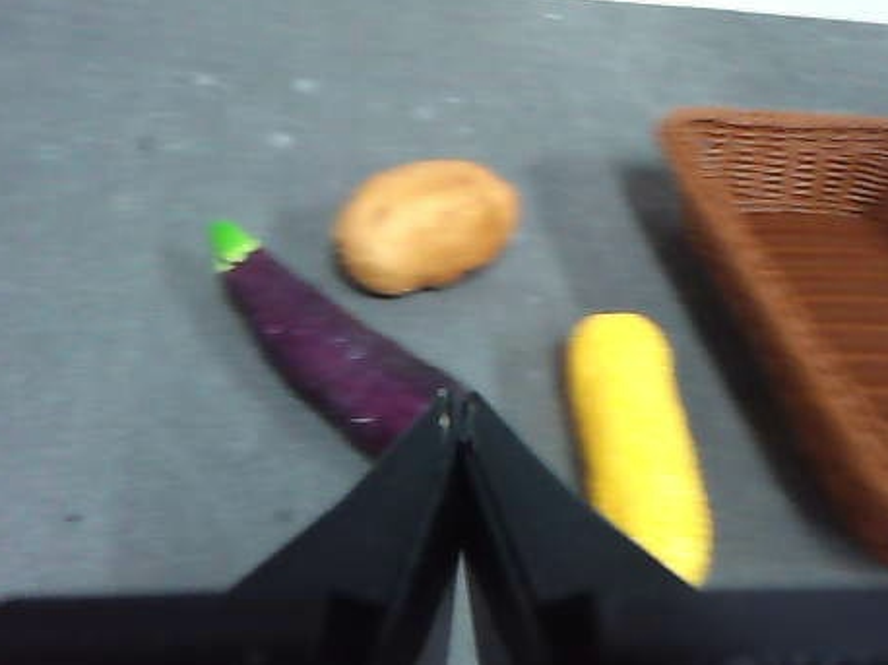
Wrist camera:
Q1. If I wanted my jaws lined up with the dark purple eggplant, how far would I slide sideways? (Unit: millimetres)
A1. 41 millimetres to the left

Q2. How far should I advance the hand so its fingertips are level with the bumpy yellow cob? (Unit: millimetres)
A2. 161 millimetres

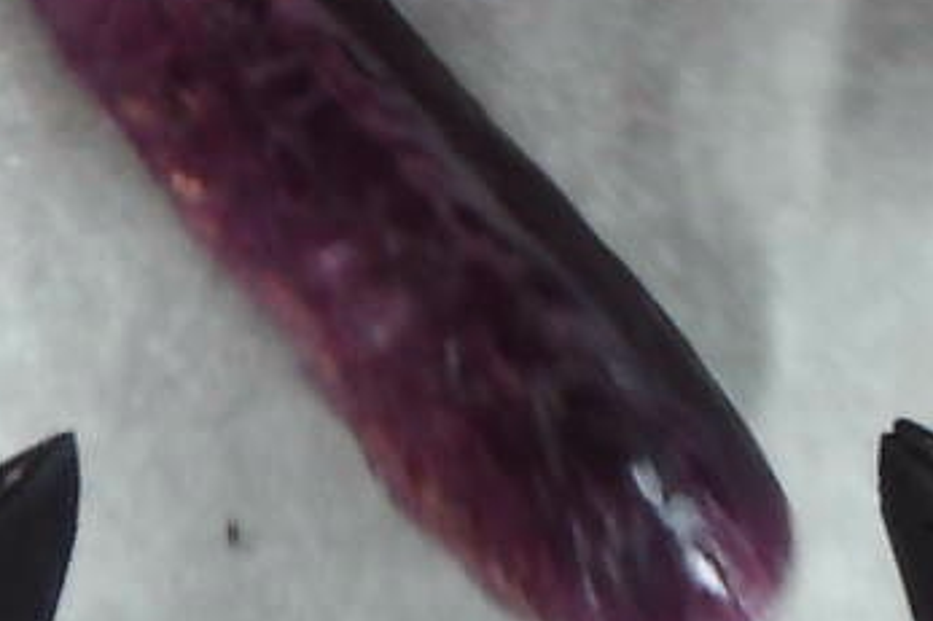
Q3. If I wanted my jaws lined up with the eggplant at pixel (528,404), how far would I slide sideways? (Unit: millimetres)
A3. 5 millimetres to the right

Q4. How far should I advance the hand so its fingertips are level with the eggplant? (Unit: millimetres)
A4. 12 millimetres

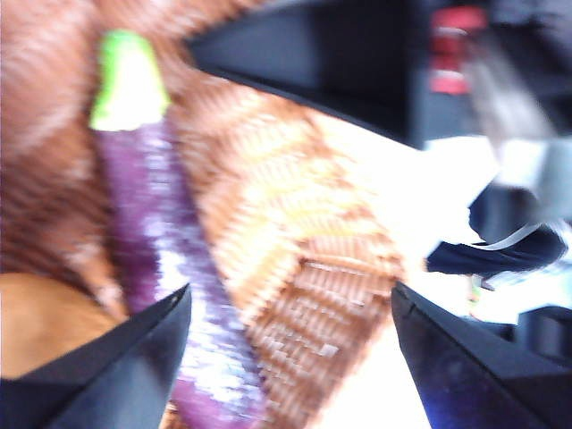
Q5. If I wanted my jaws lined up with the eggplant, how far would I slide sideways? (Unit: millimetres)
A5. 11 millimetres to the left

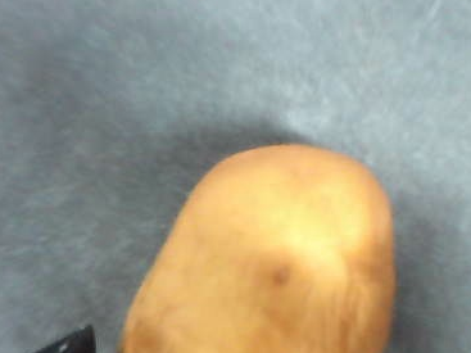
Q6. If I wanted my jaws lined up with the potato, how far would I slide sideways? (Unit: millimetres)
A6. 7 millimetres to the left

